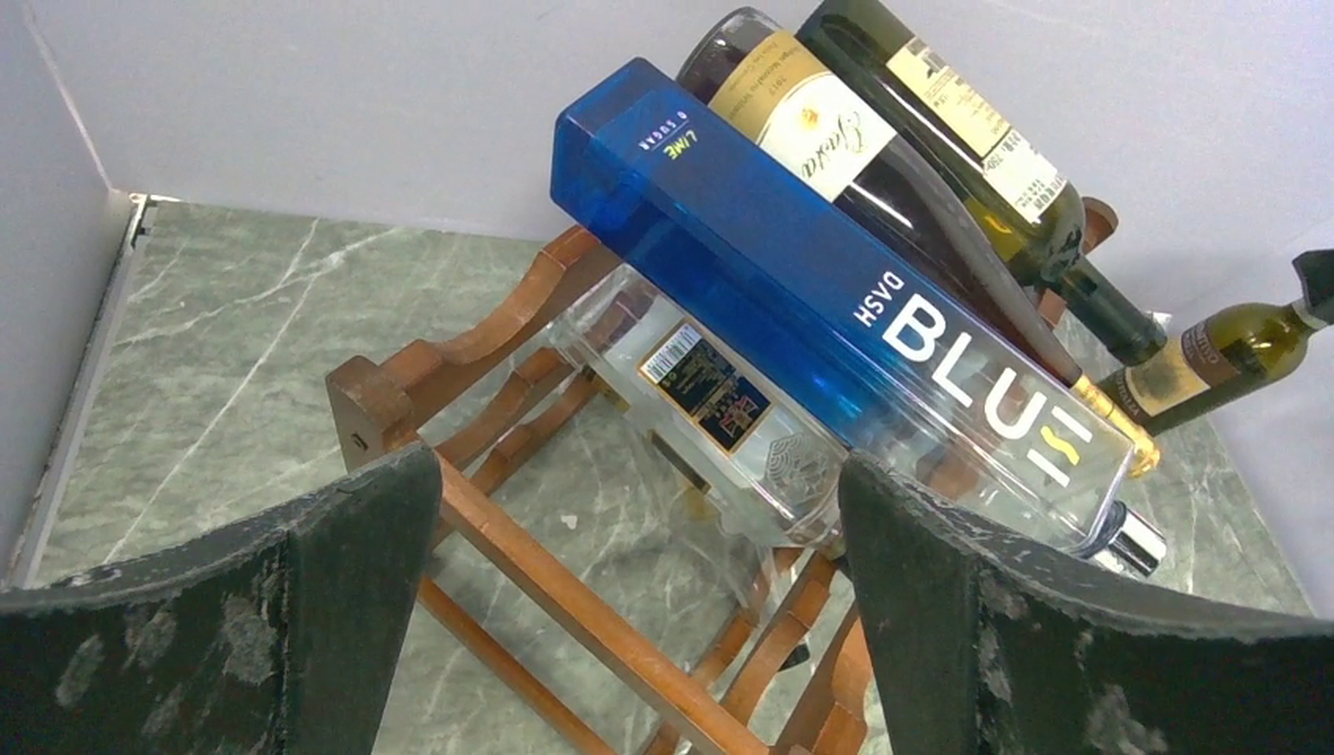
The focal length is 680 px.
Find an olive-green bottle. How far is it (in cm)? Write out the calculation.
Location: (1238, 353)
Edge pixels: (1214, 315), (1260, 388)
Size in the image = √((1260 − 1214)² + (388 − 315)²) = 86 px
Physical size ≈ 7.3 cm
Distance = focal length × physical size / size in the image = 680 × 7.3 / 86 = 57.7 cm
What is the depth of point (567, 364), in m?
0.42
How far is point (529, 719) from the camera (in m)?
0.44
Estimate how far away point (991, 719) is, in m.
0.08
